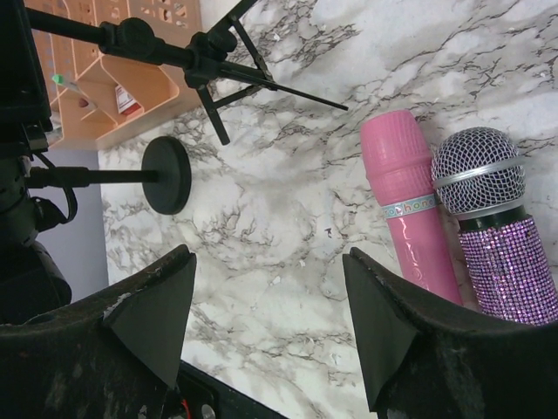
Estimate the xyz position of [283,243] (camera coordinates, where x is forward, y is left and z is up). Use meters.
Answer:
(0.351, -0.002, -0.032)

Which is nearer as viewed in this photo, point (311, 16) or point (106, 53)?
point (106, 53)

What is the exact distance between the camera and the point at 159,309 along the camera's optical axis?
4.22 inches

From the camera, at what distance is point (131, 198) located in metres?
0.57

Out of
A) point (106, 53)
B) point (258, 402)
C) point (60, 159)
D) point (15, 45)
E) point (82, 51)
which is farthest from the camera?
point (60, 159)

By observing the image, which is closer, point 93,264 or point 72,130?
point 72,130

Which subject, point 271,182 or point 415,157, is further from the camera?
point 271,182

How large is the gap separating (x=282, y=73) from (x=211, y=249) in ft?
0.74

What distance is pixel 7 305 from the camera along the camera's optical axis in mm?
252

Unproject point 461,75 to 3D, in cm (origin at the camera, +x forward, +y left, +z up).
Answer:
(23.1, -12.3, 9.3)

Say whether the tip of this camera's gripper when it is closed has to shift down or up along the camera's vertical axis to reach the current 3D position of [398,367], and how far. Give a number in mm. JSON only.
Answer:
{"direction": "down", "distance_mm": 18}

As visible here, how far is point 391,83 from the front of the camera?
0.863 feet

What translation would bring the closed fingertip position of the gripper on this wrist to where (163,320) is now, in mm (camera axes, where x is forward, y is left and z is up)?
(-39, 33, -16)

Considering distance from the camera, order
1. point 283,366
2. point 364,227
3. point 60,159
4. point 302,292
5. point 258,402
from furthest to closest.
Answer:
point 60,159, point 258,402, point 283,366, point 302,292, point 364,227

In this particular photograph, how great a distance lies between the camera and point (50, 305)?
27.7cm

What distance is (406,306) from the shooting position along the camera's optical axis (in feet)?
0.27

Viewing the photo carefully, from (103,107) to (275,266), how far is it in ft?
1.09

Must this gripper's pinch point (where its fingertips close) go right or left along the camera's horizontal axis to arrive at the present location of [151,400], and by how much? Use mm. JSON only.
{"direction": "left", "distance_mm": 33}

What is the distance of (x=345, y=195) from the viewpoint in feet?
0.98

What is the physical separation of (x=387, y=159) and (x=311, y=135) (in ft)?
0.35

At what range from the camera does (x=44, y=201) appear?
0.28m

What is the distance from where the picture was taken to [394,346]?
83mm

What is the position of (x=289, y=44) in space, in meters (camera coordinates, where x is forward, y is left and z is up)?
(0.324, -0.007, 0.159)

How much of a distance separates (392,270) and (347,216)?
2.30 inches

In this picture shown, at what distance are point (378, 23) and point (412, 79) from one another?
2.19 inches

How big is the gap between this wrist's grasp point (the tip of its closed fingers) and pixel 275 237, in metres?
0.21

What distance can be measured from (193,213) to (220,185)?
68mm
